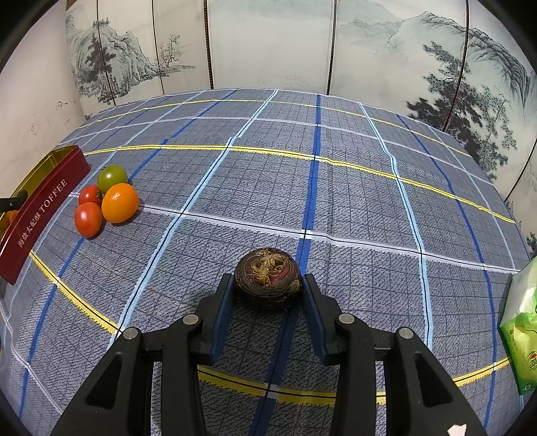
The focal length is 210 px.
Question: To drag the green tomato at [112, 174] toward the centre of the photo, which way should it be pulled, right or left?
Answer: right

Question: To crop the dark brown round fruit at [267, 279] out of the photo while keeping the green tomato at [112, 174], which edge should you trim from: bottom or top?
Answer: bottom

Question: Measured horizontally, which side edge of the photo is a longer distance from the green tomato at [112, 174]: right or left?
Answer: right

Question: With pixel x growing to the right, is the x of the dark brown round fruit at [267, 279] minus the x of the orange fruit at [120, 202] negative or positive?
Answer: positive

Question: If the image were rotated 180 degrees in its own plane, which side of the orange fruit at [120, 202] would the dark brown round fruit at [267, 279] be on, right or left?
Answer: left

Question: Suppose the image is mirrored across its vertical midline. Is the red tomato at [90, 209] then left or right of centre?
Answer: right

